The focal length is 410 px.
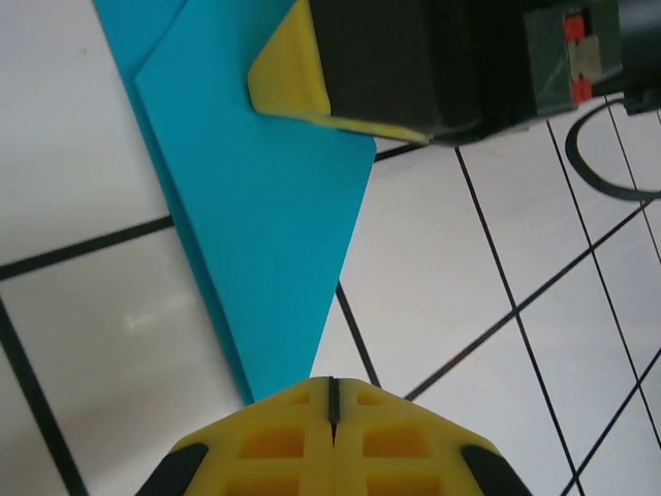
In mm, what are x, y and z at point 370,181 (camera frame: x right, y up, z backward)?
(18, 30, -178)

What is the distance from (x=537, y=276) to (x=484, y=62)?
15.4 cm

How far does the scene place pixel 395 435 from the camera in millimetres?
72

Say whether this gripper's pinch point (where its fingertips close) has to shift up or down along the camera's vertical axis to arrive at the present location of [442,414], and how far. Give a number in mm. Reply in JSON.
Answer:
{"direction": "down", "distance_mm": 39}

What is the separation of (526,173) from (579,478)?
17.6 cm

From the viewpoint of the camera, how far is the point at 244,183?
14.4 cm

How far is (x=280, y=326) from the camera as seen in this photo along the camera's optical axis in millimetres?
144

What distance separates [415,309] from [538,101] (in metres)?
0.105

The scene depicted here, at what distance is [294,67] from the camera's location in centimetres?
12.6

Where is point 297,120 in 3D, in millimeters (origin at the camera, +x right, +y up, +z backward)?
(-12, 51, -160)

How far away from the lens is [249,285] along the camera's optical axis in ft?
0.458

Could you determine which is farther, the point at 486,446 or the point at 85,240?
the point at 85,240

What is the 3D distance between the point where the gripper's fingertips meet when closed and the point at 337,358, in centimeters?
6.3

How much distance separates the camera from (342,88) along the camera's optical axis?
0.121 metres

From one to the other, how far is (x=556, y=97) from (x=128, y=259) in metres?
0.124

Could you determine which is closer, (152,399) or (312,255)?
(152,399)

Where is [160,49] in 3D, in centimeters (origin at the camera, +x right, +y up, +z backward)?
(-5.6, 6.7, -13.4)

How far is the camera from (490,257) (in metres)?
0.214

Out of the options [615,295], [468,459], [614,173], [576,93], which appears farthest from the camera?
[614,173]

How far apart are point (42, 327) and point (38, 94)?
0.066 meters

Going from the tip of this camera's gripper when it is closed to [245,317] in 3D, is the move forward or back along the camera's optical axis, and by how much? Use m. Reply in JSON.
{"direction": "forward", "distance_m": 0.044}

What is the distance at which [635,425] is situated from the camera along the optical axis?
26.8 centimetres

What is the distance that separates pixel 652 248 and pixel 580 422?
0.586ft

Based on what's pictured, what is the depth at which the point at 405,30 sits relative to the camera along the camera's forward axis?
11.5cm

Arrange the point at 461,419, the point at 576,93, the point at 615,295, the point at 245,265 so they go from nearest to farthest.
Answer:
the point at 576,93
the point at 245,265
the point at 461,419
the point at 615,295

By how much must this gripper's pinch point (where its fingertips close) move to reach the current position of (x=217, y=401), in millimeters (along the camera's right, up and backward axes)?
(-37, -14, -36)

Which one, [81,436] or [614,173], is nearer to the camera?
[81,436]
